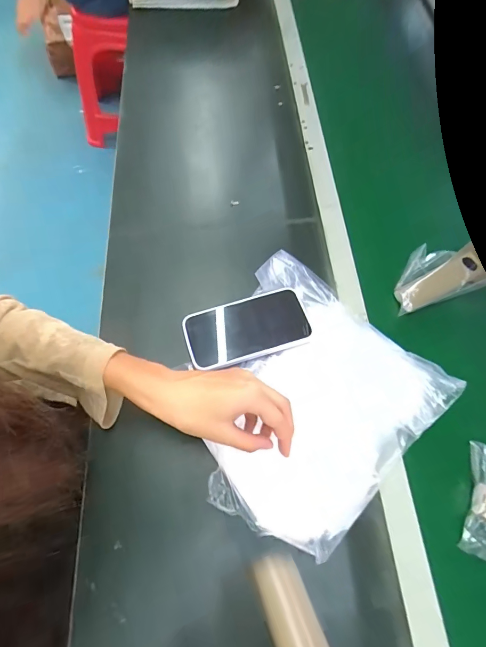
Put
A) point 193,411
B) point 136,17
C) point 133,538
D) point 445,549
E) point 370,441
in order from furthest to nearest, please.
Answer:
point 445,549 → point 136,17 → point 133,538 → point 370,441 → point 193,411

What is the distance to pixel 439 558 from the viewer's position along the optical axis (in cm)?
84.6

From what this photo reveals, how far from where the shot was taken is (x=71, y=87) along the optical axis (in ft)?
5.500

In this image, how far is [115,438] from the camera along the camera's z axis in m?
0.493

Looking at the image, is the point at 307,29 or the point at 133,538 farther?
the point at 307,29

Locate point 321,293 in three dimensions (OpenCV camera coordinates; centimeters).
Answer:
(9.8, -3.9, 46.9)

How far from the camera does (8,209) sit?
1.615 metres

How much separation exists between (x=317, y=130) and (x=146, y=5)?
469mm

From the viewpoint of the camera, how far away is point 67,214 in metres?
1.662

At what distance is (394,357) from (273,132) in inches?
16.82

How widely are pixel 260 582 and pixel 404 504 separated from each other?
0.204 metres

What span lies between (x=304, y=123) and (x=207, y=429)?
0.523m

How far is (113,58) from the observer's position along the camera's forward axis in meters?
1.278

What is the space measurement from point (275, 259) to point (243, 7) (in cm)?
63.9

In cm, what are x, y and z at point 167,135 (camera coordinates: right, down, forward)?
(-14.7, -36.1, 66.7)

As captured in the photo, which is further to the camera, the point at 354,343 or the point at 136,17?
the point at 136,17

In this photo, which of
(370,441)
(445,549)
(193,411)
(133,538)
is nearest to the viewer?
(193,411)

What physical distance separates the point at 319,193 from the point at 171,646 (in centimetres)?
59.0

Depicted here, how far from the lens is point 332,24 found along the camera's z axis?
894 mm

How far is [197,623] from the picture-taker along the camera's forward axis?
0.412 metres

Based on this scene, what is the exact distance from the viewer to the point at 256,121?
24.37 inches

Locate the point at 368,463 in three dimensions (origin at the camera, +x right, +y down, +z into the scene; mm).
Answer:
(131, 147, 395)
